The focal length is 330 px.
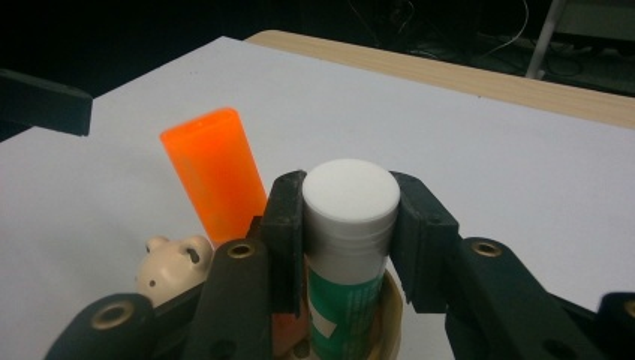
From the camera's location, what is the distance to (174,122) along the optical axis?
349mm

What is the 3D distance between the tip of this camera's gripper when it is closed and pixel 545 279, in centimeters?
14.8

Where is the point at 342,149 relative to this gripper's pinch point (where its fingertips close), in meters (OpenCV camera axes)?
(0.013, -0.033, 0.172)

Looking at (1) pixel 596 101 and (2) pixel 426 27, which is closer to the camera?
(1) pixel 596 101

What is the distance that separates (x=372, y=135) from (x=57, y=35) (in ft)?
3.56

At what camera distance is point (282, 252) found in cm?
7.3

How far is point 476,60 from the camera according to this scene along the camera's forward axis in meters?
1.64

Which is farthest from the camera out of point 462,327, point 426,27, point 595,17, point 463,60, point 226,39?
point 426,27

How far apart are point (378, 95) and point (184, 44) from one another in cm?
122.1

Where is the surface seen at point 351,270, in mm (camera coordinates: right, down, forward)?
(9, 25, 90)

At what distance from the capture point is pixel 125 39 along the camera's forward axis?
1.10 meters

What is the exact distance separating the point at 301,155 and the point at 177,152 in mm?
195

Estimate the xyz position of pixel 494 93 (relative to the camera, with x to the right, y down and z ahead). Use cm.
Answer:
(19.6, -9.4, 35.6)

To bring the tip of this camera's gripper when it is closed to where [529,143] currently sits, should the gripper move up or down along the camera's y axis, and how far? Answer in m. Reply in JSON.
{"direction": "up", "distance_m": 0.036}

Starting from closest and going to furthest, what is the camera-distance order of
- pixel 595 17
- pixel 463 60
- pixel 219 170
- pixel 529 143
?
pixel 219 170
pixel 529 143
pixel 595 17
pixel 463 60

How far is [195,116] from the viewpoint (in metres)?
0.35

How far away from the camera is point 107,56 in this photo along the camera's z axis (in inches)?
41.70

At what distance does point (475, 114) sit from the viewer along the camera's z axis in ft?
0.98

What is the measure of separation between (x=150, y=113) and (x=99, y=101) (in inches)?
3.57

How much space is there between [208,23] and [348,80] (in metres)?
1.25

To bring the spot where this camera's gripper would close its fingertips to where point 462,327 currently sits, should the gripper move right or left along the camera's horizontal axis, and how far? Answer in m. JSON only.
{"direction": "right", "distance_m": 0.021}

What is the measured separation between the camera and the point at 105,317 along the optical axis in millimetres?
54

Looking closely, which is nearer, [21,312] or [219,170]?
[219,170]

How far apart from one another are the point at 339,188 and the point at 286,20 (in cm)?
152.3

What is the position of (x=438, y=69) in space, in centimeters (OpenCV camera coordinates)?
(15.2, -13.7, 40.7)

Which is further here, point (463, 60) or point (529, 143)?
point (463, 60)

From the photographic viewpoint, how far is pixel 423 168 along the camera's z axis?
256mm
